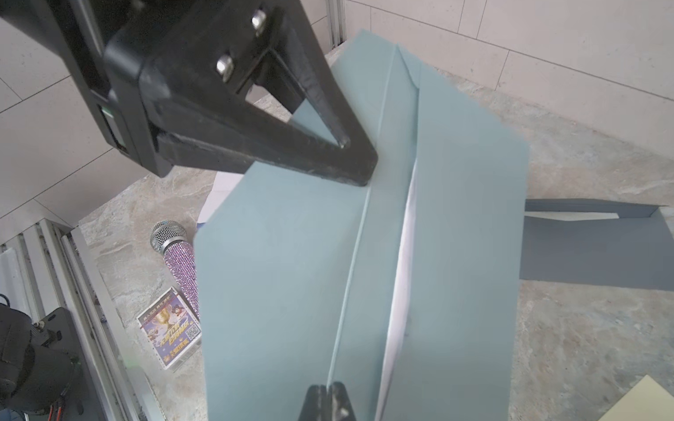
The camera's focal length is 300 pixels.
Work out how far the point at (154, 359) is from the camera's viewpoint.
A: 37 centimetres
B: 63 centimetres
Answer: A: 37 centimetres
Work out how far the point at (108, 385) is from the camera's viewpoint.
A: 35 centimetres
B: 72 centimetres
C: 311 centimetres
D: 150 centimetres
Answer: A: 35 centimetres
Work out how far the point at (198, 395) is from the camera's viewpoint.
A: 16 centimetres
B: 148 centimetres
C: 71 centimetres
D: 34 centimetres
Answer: D: 34 centimetres
